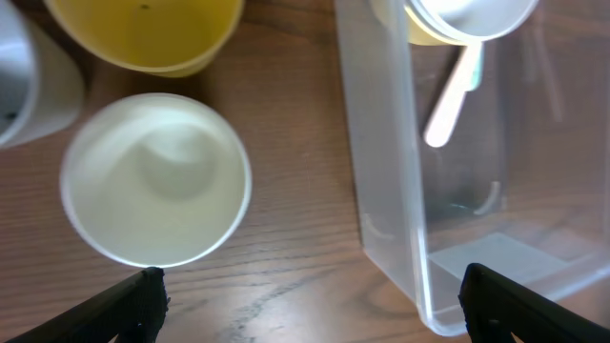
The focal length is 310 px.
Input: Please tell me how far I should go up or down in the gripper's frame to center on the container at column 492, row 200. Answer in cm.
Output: Move the gripper 8.8 cm down.
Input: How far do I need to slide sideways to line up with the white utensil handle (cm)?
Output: Around 11.9 cm right.
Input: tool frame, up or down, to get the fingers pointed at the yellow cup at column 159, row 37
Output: Go up.
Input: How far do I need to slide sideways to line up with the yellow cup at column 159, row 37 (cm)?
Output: Around 9.5 cm left.
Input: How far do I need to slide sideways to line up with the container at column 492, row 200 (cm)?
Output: Around 18.5 cm right.
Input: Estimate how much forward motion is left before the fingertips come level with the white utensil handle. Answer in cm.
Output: Looks like 18.8 cm.
